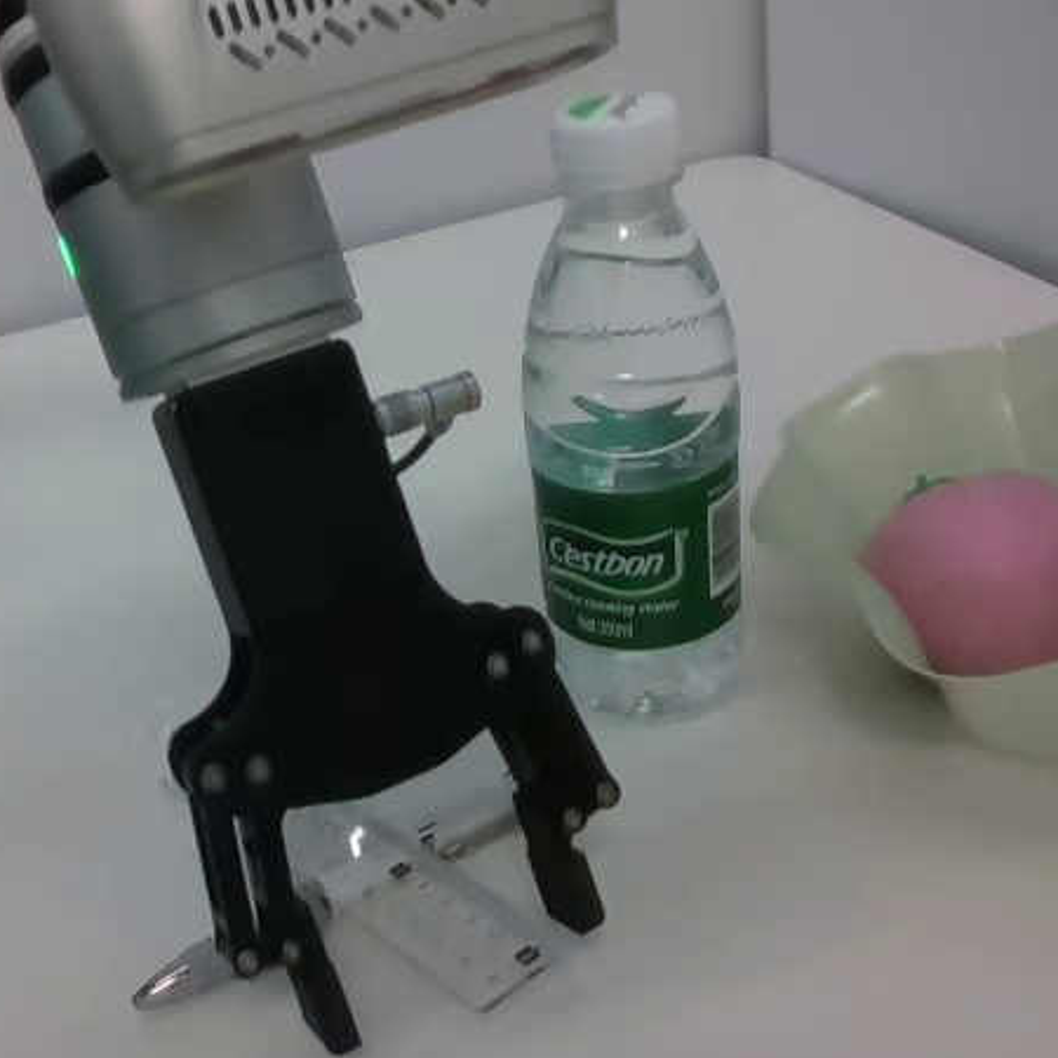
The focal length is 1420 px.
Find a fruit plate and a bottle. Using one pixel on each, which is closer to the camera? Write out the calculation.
Fruit plate: pixel (918, 422), depth ≈ 48.0 cm
Bottle: pixel (631, 360), depth ≈ 37.6 cm
Compare the depths: 37.6 < 48.0
Closer: bottle
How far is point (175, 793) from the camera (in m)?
0.439
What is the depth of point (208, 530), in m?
0.289
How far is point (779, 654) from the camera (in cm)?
45.0
